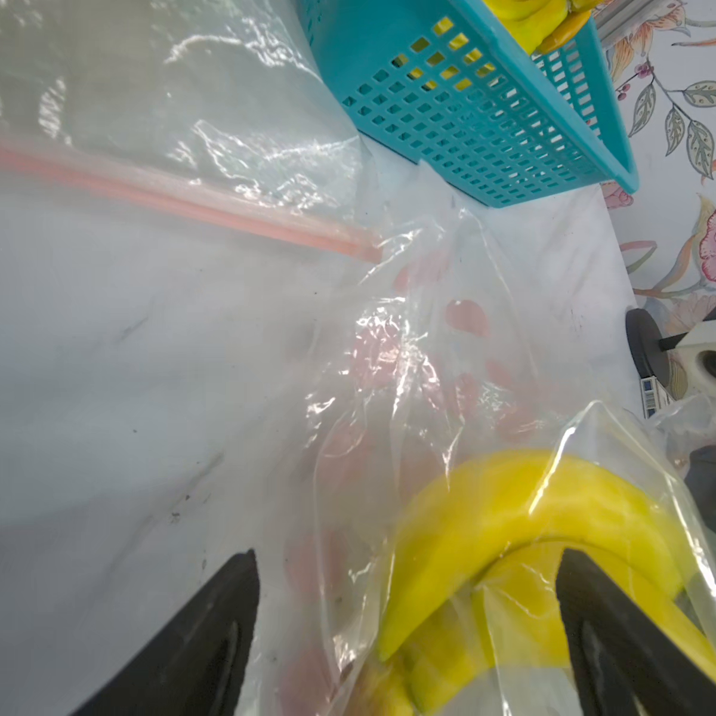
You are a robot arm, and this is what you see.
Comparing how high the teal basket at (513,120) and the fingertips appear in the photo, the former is higher.
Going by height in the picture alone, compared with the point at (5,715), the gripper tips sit higher.
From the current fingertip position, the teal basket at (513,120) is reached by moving 0.059 metres right, 0.093 metres up and 0.198 metres forward.
